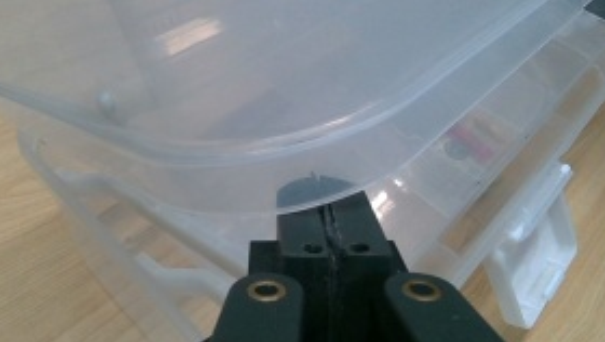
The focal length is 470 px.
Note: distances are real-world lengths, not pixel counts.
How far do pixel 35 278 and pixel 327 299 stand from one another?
0.764 feet

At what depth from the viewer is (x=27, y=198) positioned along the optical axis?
11.15 inches

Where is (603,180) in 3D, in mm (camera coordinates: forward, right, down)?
(389, 239, 8)

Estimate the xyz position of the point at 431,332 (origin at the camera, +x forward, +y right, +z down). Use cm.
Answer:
(6.4, 1.7, 2.2)

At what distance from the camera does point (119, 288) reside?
0.250 meters

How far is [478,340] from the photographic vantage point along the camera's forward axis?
0.062 metres

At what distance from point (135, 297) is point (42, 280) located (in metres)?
0.056

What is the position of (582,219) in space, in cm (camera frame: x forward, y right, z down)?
(35.8, 20.5, 3.6)

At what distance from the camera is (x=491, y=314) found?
0.959 feet

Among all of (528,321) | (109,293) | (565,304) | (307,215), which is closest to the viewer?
(307,215)

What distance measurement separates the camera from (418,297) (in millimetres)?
72

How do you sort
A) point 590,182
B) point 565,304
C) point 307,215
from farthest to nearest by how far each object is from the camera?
1. point 590,182
2. point 565,304
3. point 307,215

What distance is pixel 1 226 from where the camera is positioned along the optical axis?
0.877ft

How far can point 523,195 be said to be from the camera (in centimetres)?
22.7

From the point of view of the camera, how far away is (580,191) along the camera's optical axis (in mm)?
378

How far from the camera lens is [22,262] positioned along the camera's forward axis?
0.840 ft

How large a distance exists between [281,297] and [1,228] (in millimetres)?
264

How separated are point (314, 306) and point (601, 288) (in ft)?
1.027

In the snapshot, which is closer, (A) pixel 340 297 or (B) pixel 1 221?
(A) pixel 340 297

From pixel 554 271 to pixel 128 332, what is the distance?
0.227 metres

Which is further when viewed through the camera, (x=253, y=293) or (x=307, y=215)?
(x=307, y=215)

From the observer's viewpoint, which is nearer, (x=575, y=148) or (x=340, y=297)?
(x=340, y=297)

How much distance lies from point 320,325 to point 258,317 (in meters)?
0.019
